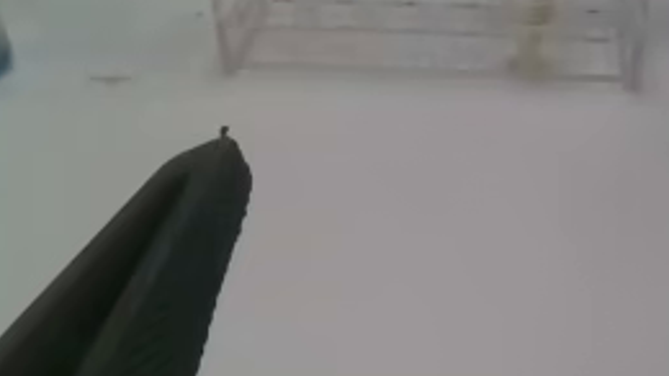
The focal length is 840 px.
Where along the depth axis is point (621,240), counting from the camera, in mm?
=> 356 millimetres
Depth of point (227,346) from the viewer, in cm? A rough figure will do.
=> 34 centimetres
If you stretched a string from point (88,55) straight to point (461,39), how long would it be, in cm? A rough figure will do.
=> 22 centimetres
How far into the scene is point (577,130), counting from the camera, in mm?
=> 426 millimetres
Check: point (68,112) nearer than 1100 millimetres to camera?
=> yes
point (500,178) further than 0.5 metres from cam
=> no
